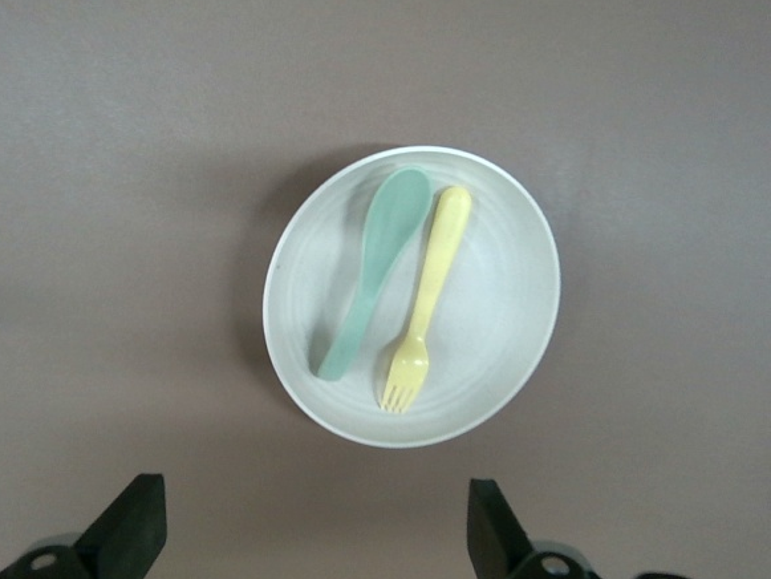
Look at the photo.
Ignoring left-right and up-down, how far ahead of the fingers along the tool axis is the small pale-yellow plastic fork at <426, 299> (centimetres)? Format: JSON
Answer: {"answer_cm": 18.9}
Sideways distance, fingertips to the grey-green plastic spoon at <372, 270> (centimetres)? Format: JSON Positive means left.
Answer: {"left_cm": -2.4}
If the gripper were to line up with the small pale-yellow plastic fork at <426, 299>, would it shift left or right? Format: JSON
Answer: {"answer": "right"}
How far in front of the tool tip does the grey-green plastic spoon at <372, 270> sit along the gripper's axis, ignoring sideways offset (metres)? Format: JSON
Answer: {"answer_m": 0.169}
